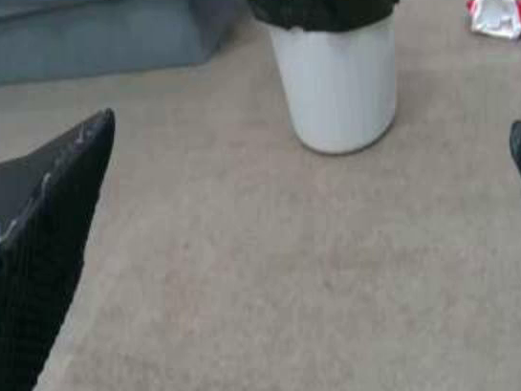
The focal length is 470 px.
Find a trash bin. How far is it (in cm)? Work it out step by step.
Pixel: (313, 0)
Edge pixels: (268, 29), (393, 33)
Apparent size = √((393 − 268)² + (33 − 29)²) = 125 px
Actual size ≈ 19.9 cm
Distance = focal length × actual size / apparent size = 470 × 19.9 / 125 = 74.8 cm
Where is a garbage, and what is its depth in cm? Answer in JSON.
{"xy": [501, 14], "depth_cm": 93.4}
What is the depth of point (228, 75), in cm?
114.2
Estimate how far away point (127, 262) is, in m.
0.78
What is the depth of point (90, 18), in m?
1.27
